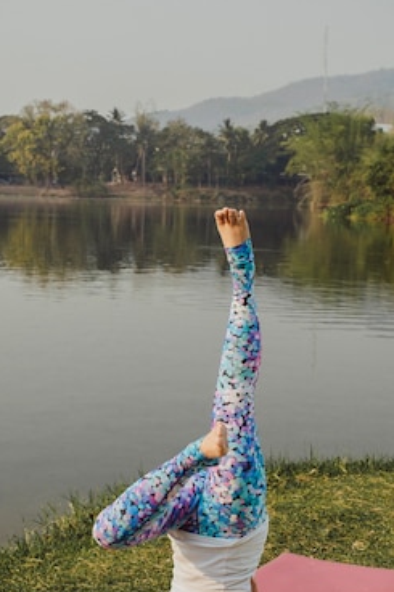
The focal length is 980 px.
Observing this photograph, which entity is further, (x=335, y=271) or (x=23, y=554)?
(x=335, y=271)

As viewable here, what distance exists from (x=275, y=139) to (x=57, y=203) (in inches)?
857

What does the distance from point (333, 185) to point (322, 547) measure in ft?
151

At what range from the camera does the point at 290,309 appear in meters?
15.0

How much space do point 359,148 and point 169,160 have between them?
30.1 metres

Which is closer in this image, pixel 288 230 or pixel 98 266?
pixel 98 266

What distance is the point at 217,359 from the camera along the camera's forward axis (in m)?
11.0

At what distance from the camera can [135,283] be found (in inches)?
711

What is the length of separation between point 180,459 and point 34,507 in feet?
10.4

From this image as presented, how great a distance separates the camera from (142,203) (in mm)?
66830

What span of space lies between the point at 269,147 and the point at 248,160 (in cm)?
198

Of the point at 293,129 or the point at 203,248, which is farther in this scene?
the point at 293,129

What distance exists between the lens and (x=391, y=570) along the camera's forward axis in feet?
14.9

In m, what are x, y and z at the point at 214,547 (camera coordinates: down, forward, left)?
(0.89, 3.43, -0.06)

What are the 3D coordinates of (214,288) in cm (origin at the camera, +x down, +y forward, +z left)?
(-13, 1770, -32)

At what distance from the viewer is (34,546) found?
203 inches

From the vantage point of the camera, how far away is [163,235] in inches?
1228

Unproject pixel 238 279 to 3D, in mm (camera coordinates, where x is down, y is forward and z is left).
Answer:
(-61, 3565, -152)

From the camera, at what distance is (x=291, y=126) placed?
75.8m

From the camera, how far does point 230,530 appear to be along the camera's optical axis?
344 cm

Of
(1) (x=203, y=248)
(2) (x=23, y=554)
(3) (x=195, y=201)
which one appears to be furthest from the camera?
(3) (x=195, y=201)

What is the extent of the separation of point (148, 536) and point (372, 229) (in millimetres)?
33133

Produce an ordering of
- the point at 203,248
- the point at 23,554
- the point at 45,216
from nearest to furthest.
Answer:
the point at 23,554 < the point at 203,248 < the point at 45,216
